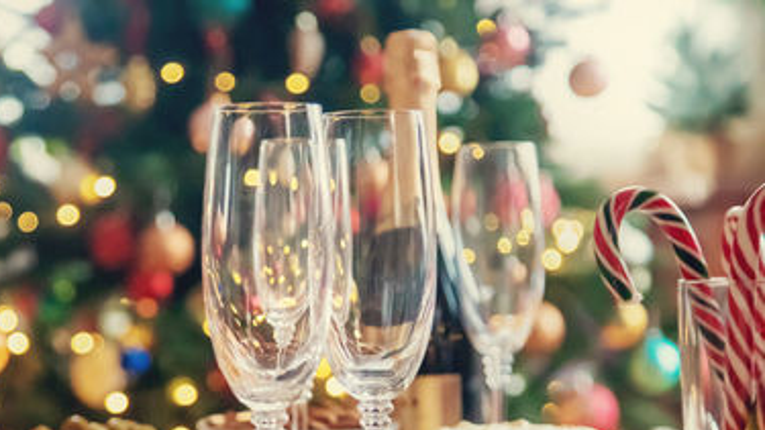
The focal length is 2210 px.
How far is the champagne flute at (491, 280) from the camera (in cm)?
148.8
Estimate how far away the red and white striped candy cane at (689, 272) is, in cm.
129.6
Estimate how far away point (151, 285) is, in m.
2.497
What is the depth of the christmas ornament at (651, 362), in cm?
314.5
